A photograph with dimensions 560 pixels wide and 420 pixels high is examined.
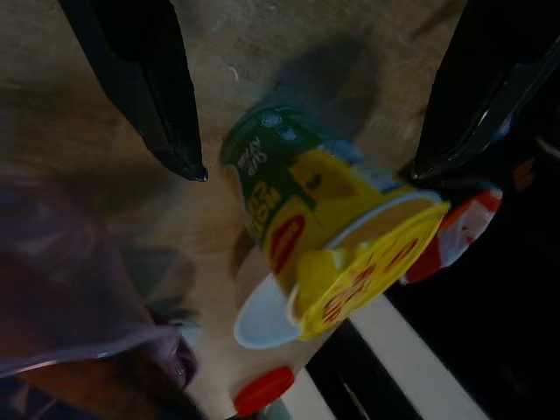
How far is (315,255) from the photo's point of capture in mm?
123

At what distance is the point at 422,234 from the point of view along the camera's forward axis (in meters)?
0.141

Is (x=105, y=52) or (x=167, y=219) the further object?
(x=167, y=219)

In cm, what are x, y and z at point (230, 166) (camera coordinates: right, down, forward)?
(-2.7, -2.8, 18.8)

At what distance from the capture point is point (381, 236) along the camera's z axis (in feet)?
0.383

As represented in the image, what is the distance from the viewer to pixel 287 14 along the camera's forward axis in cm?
15.3

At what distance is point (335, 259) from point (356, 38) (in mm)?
129

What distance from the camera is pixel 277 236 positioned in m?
0.142

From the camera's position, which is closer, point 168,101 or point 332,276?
point 168,101

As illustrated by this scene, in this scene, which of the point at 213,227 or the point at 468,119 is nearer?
the point at 468,119

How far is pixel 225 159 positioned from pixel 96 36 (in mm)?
134

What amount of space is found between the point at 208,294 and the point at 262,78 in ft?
0.635

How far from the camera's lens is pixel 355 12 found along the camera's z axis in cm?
17.1

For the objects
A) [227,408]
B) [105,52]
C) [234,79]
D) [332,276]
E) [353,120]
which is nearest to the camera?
[105,52]

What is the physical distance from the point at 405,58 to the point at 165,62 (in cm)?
18.4

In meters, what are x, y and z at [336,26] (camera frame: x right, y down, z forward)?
(0.027, -0.095, 0.171)

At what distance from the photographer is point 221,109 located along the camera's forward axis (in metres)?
0.173

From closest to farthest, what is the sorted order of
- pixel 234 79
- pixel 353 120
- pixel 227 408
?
pixel 234 79 < pixel 353 120 < pixel 227 408

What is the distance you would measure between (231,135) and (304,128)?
0.040 meters

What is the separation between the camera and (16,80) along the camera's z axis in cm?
12.3

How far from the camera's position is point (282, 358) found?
0.563 metres

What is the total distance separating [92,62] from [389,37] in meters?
0.177

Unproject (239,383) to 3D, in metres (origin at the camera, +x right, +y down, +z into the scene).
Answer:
(-0.066, 0.257, 0.544)
